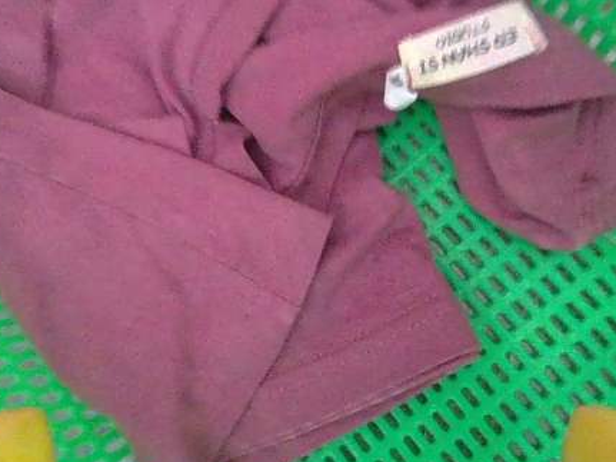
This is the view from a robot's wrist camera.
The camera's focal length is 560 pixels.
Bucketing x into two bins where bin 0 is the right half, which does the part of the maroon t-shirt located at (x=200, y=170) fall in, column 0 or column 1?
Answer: column 1
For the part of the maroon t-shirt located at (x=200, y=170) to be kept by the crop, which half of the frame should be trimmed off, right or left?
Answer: right
